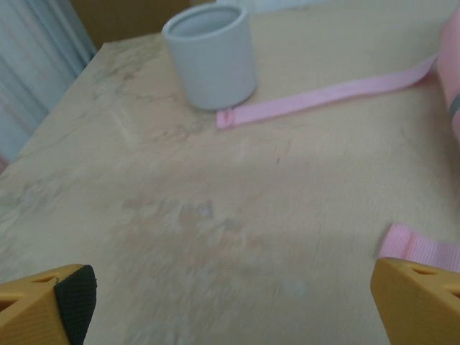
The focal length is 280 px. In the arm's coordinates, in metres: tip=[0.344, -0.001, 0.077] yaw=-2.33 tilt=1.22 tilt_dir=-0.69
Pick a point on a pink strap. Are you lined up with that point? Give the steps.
Pink strap: at (330, 95)
Spot straight below the gripper: (259, 330)
Error right in the picture: about 0.077 m
Error up in the picture: about 0.180 m
Picture right, in the arm's axes = (cos(yaw), sin(yaw)) = (cos(-2.33), sin(-2.33)) = (-0.688, -0.725)
Picture up, in the arm's axes = (-sin(yaw), cos(yaw)) = (0.725, -0.688)
Move = error right * picture right + error up * picture up = 0.077 * (-0.688, -0.725) + 0.180 * (0.725, -0.688) = (0.078, -0.180) m
New position = tip + move = (0.344, -0.001) + (0.078, -0.180) = (0.422, -0.181) m
Distance to move = sqrt(0.078^2 + (-0.180)^2) = 0.196 m
Lined up (within 0.02 m)? 0.196 >= 0.02, so no
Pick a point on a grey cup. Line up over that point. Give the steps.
Grey cup: at (212, 54)
Spot straight below the gripper: (259, 330)
Error right in the picture: about -0.016 m
Error up in the picture: about 0.182 m
Picture right, in the arm's axes = (cos(yaw), sin(yaw)) = (cos(-2.33), sin(-2.33)) = (-0.688, -0.725)
Picture up, in the arm's axes = (-sin(yaw), cos(yaw)) = (0.725, -0.688)
Move = error right * picture right + error up * picture up = -0.016 * (-0.688, -0.725) + 0.182 * (0.725, -0.688) = (0.143, -0.114) m
New position = tip + move = (0.344, -0.001) + (0.143, -0.114) = (0.487, -0.115) m
Distance to move = sqrt(0.143^2 + (-0.114)^2) = 0.183 m
Lined up before the move (within 0.02 m)? 0.183 >= 0.02, so no
